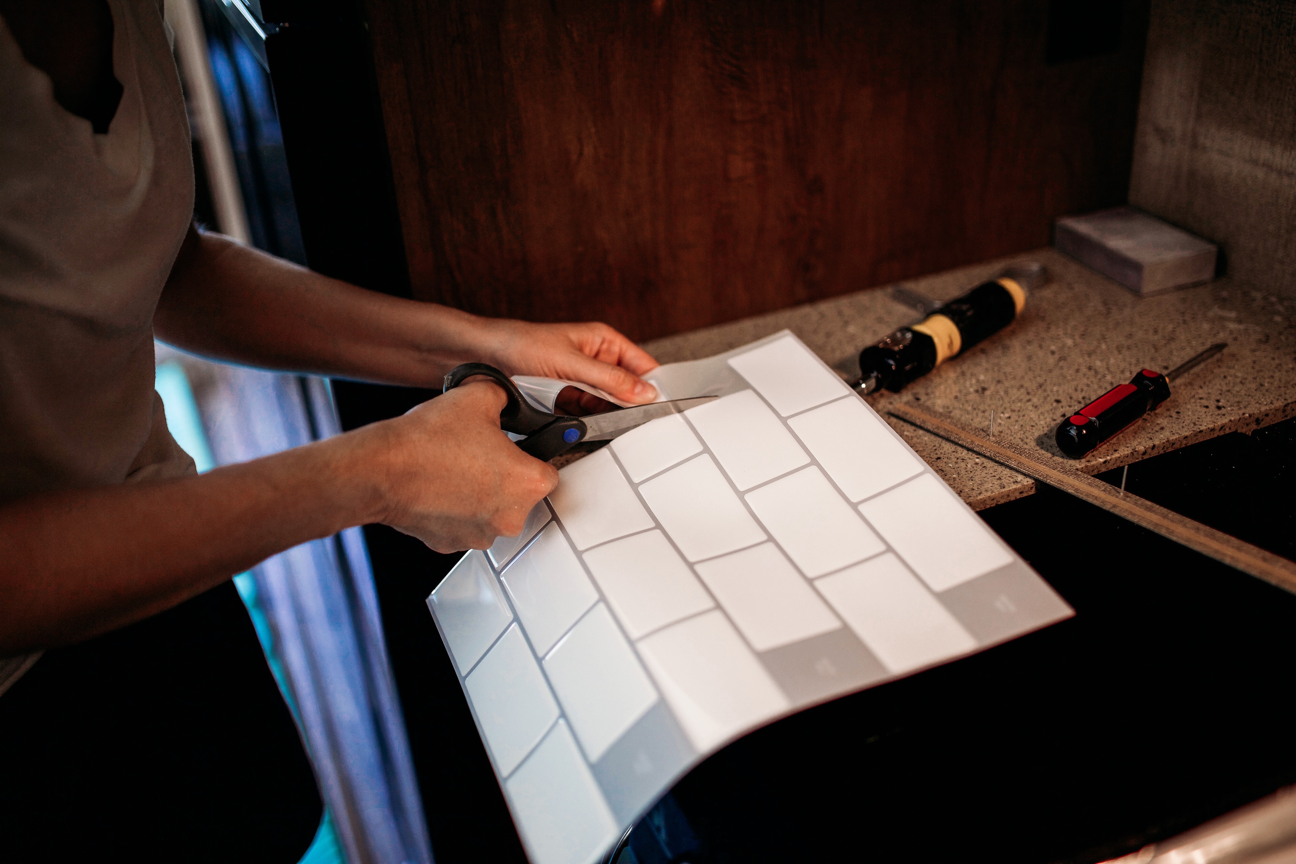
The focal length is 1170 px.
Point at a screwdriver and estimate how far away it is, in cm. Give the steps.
Position in the image: (949, 329)
Opposite edges: (853, 386), (1045, 270)
Size in pixels = sqrt((1045 - 853)^2 + (386 - 270)^2) = 224 px
Actual size: about 17.3 cm
Distance = focal length * actual size / size in pixels = 1170 * 17.3 / 224 = 90.4 cm
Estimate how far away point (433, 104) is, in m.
0.849
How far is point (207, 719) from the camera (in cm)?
80.7
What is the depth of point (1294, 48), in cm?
86.8
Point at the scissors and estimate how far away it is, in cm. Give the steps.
Position in the image: (559, 425)
Opposite edges: (442, 391), (714, 399)
Size in pixels = sqrt((714 - 442)^2 + (399 - 391)^2) = 272 px
Actual size: about 17.6 cm
Distance = focal length * actual size / size in pixels = 1170 * 17.6 / 272 = 75.7 cm
